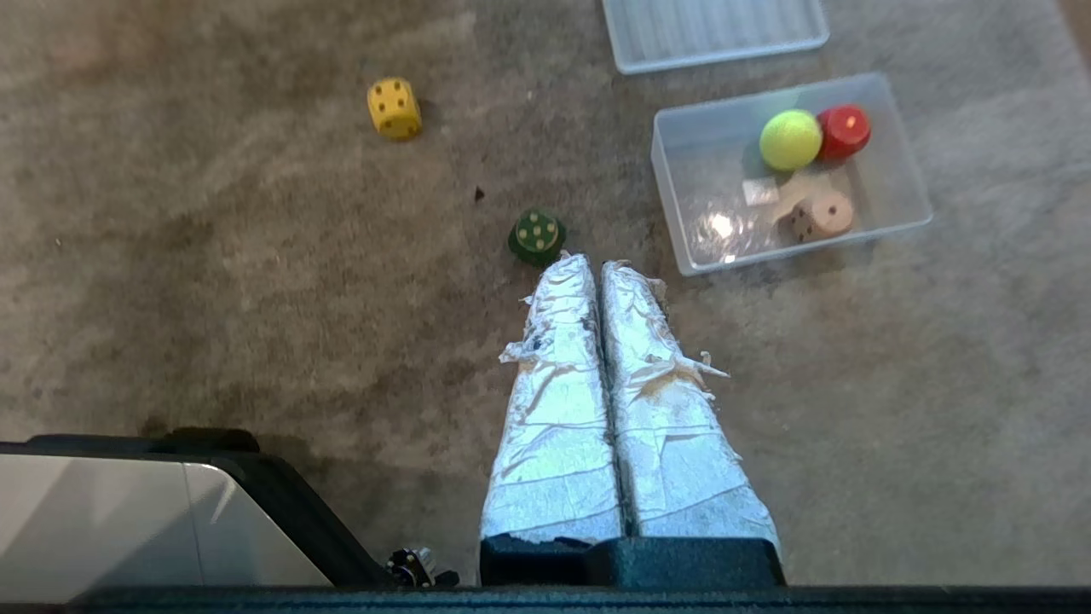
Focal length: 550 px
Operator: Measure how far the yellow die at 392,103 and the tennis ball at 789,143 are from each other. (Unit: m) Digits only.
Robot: 0.447
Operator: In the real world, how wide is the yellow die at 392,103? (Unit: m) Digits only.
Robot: 0.053
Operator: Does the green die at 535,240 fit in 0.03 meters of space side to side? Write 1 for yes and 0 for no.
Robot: 0
